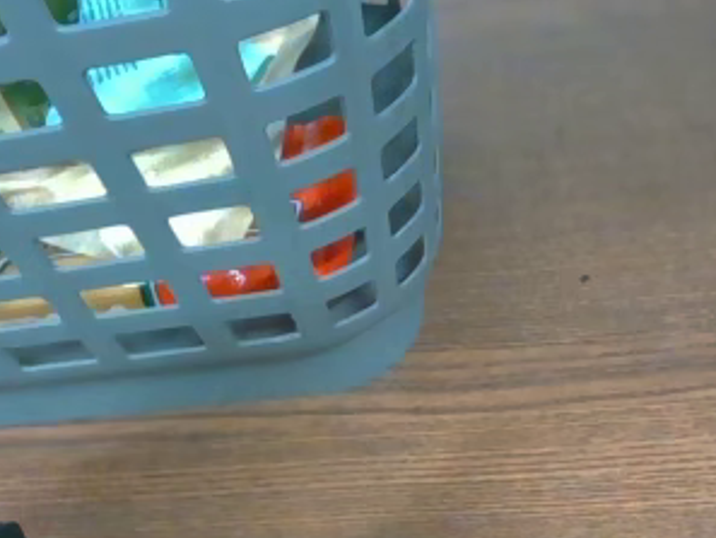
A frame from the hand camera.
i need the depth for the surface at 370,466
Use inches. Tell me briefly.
10.4 in from the camera.
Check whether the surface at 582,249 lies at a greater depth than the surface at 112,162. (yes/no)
Yes.
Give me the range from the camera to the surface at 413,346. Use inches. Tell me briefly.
Looks like 11.7 in.
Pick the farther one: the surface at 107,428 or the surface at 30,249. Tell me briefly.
Looks like the surface at 107,428.
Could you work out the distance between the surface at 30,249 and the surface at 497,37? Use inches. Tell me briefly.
Close to 12.4 in.
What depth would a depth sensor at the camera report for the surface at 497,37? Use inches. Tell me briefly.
Roughly 17.8 in from the viewpoint.
